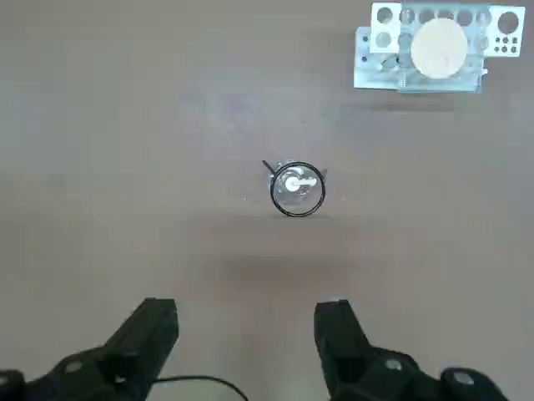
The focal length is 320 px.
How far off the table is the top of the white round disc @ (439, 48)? 0.101 metres
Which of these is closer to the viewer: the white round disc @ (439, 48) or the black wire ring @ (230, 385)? The white round disc
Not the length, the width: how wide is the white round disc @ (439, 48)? 0.082 metres
